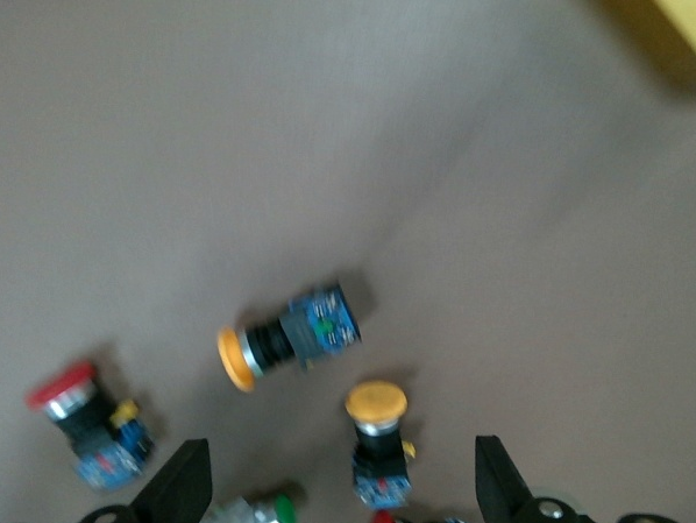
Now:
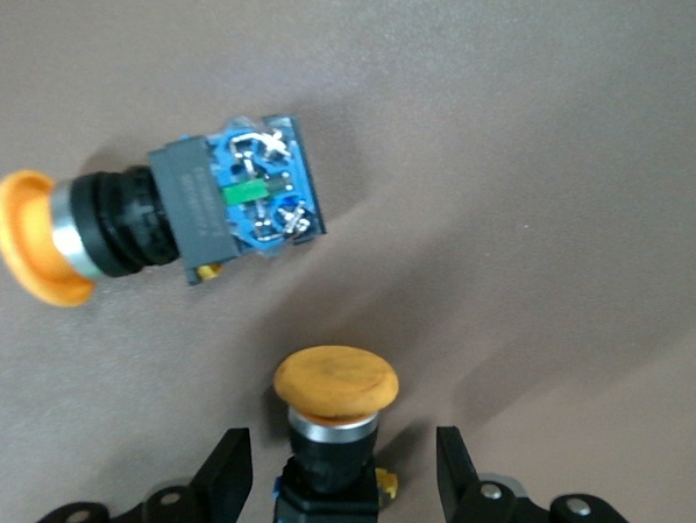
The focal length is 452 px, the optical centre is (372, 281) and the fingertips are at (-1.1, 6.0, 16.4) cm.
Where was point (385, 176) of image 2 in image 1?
[385, 296]
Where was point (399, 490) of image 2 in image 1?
[417, 453]
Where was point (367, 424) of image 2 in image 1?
[394, 425]
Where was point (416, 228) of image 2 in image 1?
[405, 319]
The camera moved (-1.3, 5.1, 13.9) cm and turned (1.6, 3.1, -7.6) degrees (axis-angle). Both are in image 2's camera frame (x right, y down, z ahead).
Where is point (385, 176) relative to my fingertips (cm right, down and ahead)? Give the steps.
Match in image 1: (385, 296)
Lens distortion: small
Corrected for the turn = (385, 296) rotated by (-1.6, -3.1, 7.6) degrees = (358, 309)
Shift in y = 309 - 176 = 133 px
Pixels from centre = 309 - 281 = 28 px
Depth = (focal length * move down - pixels from centre * move ahead) / shift = (452 * 5.1 - 28 * 13.9) / 133 = (2305.2 - 389.2) / 133 = 1916 / 133 = 14.4 cm
Right of the camera = (x - centre x) * depth / focal length = (385 - 372) * 14.4 / 452 = 0.4 cm
Down from the camera = (y - centre y) * depth / focal length = (176 - 281) * 14.4 / 452 = -3.3 cm
Offset = (right, down, depth) - fingertips = (0.4, -3.3, 14.4) - (-1.1, 6.0, 16.4) = (1.5, -9.3, -2.0) cm
Between the fingers? no
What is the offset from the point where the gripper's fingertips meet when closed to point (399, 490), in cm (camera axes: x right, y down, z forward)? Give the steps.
Match in image 1: (417, 453)
Lens distortion: small
Corrected for the turn = (417, 453) rotated by (-1.6, -3.1, 7.6) degrees = (369, 470)
Shift in x = 369 - 399 = -30 px
Pixels from centre = 369 - 372 = -3 px
Depth = (focal length * move right - pixels from centre * move ahead) / shift = (452 * (-1.3) - (-3) * 13.9) / (-30) = (-587.6 - (-41.7)) / (-30) = -545.9 / (-30) = 18.2 cm
Right of the camera = (x - centre x) * depth / focal length = (399 - 372) * 18.2 / 452 = 1.1 cm
Down from the camera = (y - centre y) * depth / focal length = (490 - 281) * 18.2 / 452 = 8.4 cm
Offset = (right, down, depth) - fingertips = (1.1, 8.4, 18.2) - (-1.1, 6.0, 16.4) = (2.2, 2.4, 1.8) cm
Between the fingers? no
